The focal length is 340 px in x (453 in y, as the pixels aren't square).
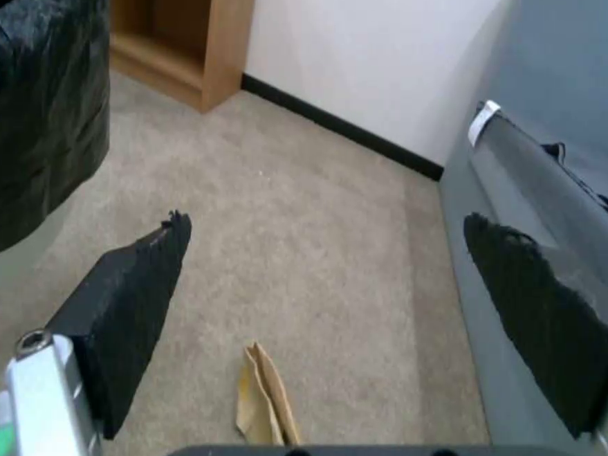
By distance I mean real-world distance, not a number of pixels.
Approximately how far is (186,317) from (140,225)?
7.87 inches

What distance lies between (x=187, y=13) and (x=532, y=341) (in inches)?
56.65

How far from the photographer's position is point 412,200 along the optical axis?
43.87 inches

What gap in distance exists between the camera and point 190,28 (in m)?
1.292

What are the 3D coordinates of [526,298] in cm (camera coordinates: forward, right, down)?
(9.3, 6.2, 1.5)

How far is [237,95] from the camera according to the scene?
1277 mm

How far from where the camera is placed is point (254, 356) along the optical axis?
466mm

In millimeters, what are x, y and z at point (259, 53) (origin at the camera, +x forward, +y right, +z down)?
(1291, -170, -503)

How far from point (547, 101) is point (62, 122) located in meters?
1.186

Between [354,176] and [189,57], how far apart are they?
0.675m

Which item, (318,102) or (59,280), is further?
(318,102)

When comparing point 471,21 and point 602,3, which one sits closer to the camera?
point 602,3

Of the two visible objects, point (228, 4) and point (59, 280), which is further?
point (228, 4)

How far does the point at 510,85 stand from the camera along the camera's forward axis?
100.8 centimetres

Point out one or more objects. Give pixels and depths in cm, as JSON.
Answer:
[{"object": "tan paper", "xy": [265, 407], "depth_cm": 41.2}]

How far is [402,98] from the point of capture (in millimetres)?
1238

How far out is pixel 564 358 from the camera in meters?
0.082

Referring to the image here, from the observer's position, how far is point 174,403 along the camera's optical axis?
43.4 cm
